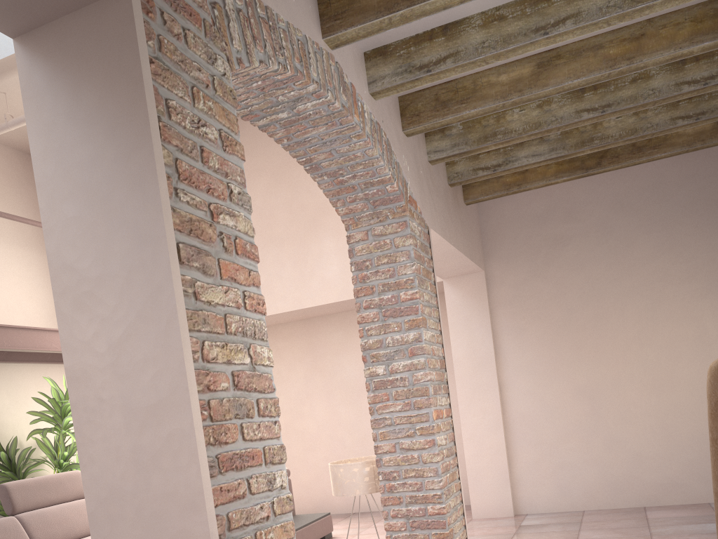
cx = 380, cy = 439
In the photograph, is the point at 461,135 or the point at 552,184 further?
the point at 552,184

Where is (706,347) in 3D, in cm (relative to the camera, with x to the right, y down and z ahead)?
(268, -76, 522)

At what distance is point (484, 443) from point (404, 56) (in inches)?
136

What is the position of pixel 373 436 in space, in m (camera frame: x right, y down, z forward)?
(-0.04, -0.02, 3.80)

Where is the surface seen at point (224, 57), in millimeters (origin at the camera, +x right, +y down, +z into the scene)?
(-469, -1151, 1915)

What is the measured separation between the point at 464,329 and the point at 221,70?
412 centimetres

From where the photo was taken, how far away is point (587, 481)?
5.64 metres

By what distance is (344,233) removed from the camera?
20.3ft

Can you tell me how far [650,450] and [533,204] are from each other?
2365 millimetres

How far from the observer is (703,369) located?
5.24 metres

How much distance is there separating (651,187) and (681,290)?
2.92 feet

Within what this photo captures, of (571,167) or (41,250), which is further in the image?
(41,250)

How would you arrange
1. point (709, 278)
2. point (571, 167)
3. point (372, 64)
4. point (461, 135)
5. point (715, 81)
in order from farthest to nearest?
1. point (709, 278)
2. point (571, 167)
3. point (461, 135)
4. point (715, 81)
5. point (372, 64)

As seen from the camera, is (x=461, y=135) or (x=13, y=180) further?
(x=13, y=180)

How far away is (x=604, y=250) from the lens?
541 cm

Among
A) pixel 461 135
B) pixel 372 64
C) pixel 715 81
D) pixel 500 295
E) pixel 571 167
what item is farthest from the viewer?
pixel 500 295

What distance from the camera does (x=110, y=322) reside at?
164cm

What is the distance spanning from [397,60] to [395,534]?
2.51 meters

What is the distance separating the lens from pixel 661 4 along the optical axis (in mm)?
2710

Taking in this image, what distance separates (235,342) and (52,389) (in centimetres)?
468

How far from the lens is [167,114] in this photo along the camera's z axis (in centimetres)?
162

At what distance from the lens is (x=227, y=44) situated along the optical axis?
1.92m

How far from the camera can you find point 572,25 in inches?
110
